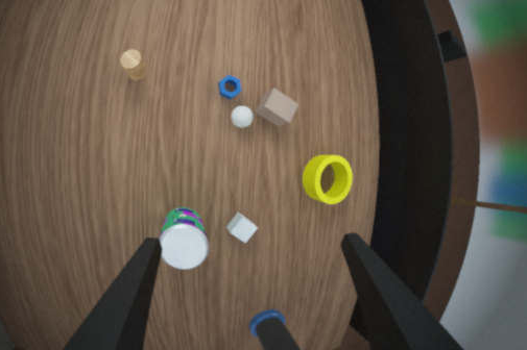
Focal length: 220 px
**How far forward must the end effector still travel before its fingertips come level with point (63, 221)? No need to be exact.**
Roughly 16 cm

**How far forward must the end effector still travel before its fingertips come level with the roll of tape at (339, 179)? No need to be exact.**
Roughly 30 cm

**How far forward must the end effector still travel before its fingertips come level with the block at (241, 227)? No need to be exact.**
Roughly 20 cm

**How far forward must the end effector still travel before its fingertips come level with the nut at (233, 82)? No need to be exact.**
Roughly 34 cm

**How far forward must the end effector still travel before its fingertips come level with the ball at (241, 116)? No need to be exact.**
Roughly 29 cm

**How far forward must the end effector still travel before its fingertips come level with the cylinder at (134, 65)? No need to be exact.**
Roughly 27 cm

